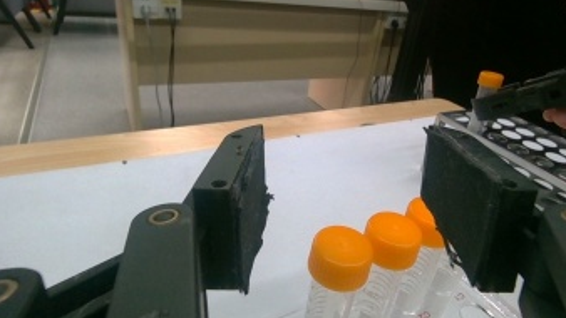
Estimate the orange cap at x=340, y=250's real width, not how big it looks in the image.
0.7 in
